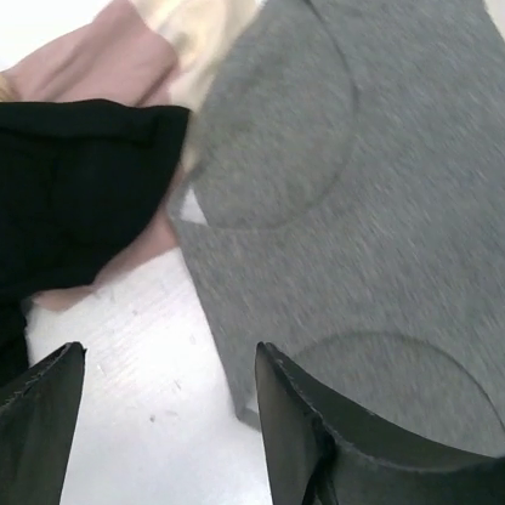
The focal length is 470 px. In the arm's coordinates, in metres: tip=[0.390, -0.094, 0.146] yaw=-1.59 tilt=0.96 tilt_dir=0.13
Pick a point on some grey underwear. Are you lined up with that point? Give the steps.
Grey underwear: pixel (385, 194)
Spot straight below the gripper: (227, 335)
Gap right in the picture ≈ 0.091 m
Gap up in the picture ≈ 0.080 m
Picture right, in the arm's axes = (cos(yaw), sin(yaw)) = (cos(-1.59), sin(-1.59)) = (-0.019, -1.000)
Picture up, in the arm's axes = (-sin(yaw), cos(yaw)) = (1.000, -0.019)
Move = gap right · picture right + gap up · picture up = 0.091 · (-0.019, -1.000) + 0.080 · (1.000, -0.019) = (0.078, -0.093) m
Target = tip + move = (0.390, -0.094) + (0.078, -0.093) = (0.468, -0.187) m
Distance to move = √(0.078² + (-0.093)²) = 0.121 m
Lined up (within 0.02 m)? 0.121 ≥ 0.02, so no
